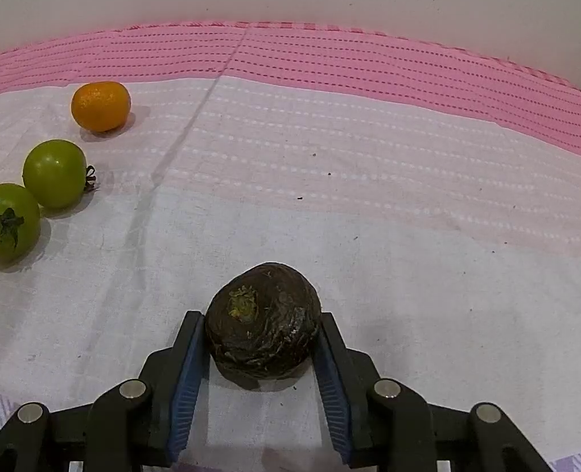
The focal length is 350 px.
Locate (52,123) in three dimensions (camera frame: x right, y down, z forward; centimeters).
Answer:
(-17.4, -8.4, 20.7)

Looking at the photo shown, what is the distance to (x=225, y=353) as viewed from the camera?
0.335 feet

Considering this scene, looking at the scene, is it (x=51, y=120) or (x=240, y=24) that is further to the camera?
(x=240, y=24)

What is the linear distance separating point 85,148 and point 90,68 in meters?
0.142

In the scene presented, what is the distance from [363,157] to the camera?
196 mm

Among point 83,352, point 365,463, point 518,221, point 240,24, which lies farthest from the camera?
point 240,24

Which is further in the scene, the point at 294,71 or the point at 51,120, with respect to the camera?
the point at 294,71

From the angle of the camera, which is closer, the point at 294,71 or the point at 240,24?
the point at 294,71

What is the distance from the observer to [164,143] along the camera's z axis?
19.2 cm

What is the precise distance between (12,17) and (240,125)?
42.6 centimetres

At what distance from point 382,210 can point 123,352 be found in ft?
0.436

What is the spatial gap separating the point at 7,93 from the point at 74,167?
0.756 ft

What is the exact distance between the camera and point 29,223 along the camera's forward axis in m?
0.128

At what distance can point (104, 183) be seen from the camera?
0.553 feet

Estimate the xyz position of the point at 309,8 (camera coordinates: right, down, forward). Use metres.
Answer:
(0.026, -0.247, 0.325)

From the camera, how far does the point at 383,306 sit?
13.6 centimetres

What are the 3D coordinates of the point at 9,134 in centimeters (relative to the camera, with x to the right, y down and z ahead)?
(-21.4, -7.9, 19.8)

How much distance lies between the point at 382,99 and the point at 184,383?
0.236 m

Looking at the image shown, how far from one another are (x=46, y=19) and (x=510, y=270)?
54.5cm

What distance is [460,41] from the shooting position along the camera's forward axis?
13.02 inches

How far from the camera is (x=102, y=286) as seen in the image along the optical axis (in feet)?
0.428

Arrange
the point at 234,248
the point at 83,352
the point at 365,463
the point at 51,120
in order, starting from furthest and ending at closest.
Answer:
the point at 51,120
the point at 234,248
the point at 83,352
the point at 365,463

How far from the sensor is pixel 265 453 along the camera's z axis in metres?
0.098
